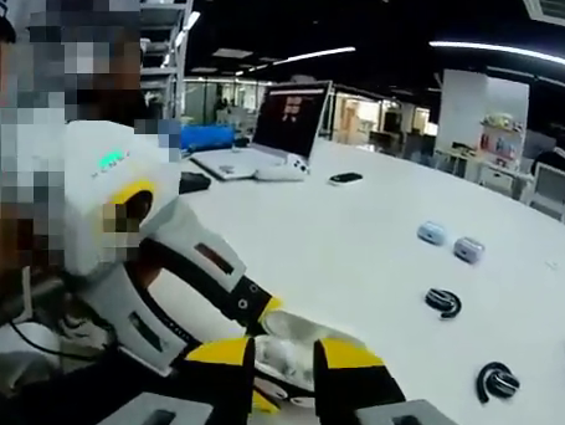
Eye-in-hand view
Let me know how far beyond the white table @ column 373, row 260 the laptop screen @ column 293, row 121 sits along the viewing direction. I need it in cm. Roughly is fine. Just the number.
=> 43
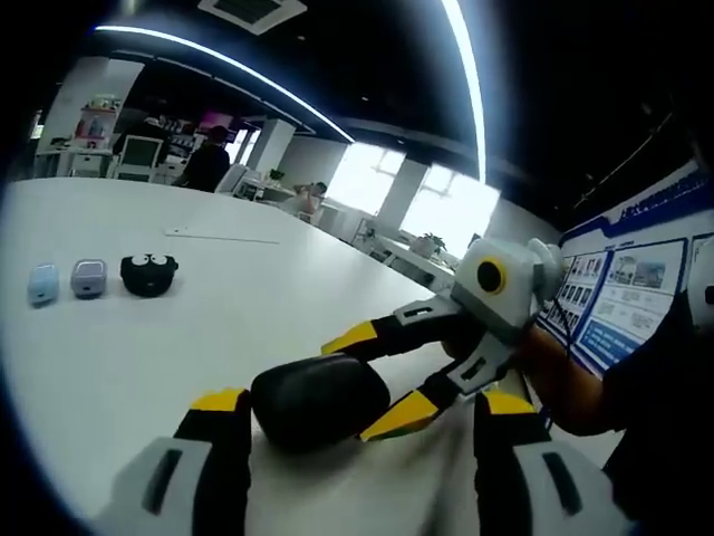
Let me know how far beyond the spot at pixel column 320, row 375 the spot at pixel column 480, row 351 sits along the viewing direction. I need it in cm. Roughly is fine. Just the number.
=> 3
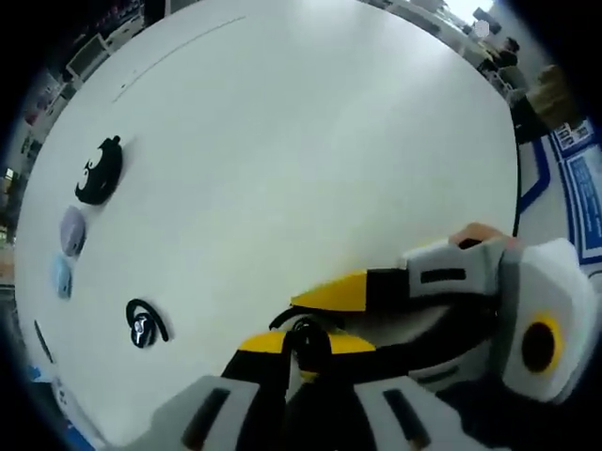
Let me know how far beyond the black ear-hook earbud @ column 308, row 342 the white table @ column 310, row 159 sits along the viewing direction. I need it in cm. Roughly is fine. Just the number.
=> 4
